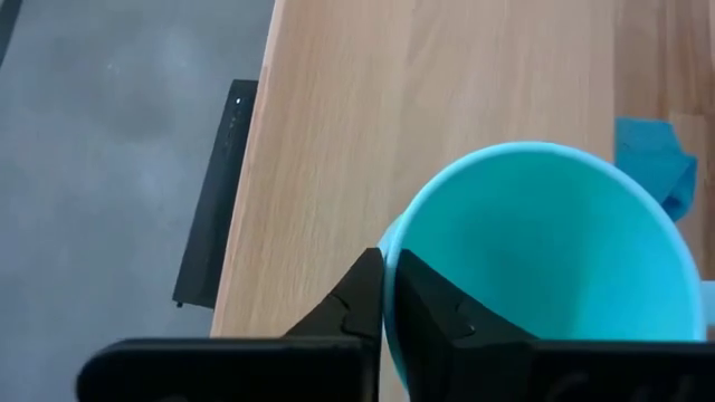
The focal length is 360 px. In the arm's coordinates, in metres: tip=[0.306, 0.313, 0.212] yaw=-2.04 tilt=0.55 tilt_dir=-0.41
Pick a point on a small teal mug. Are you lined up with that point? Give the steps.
Small teal mug: at (532, 222)
Spot straight below the gripper: (386, 272)
Error right in the image ≈ 0.049 m
Error up in the image ≈ 0.016 m
Image right, in the arm's axes = (cos(yaw), sin(yaw)) = (cos(-2.04), sin(-2.04)) = (-0.452, -0.892)
Image up, in the arm's axes = (-sin(yaw), cos(yaw)) = (0.892, -0.452)
Move = error right × image right + error up × image up = 0.049 × (-0.452, -0.892) + 0.016 × (0.892, -0.452) = (-0.008, -0.051) m
Target = tip + move = (0.306, 0.313) + (-0.008, -0.051) = (0.298, 0.262) m
Length of the move = √((-0.008)² + (-0.051)²) = 0.052 m
Lined up (within 0.02 m)? 0.052 ≥ 0.02, so no
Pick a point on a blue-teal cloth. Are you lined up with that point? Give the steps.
Blue-teal cloth: at (651, 158)
Spot straight below the gripper: (386, 272)
Error right in the image ≈ 0.222 m
Error up in the image ≈ 0.092 m
Image right, in the arm's axes = (cos(yaw), sin(yaw)) = (cos(-2.04), sin(-2.04)) = (-0.452, -0.892)
Image up, in the arm's axes = (-sin(yaw), cos(yaw)) = (0.892, -0.452)
Move = error right × image right + error up × image up = 0.222 × (-0.452, -0.892) + 0.092 × (0.892, -0.452) = (-0.018, -0.240) m
Target = tip + move = (0.306, 0.313) + (-0.018, -0.240) = (0.288, 0.073) m
Length of the move = √((-0.018)² + (-0.240)²) = 0.241 m
Lined up (within 0.02 m)? 0.241 ≥ 0.02, so no
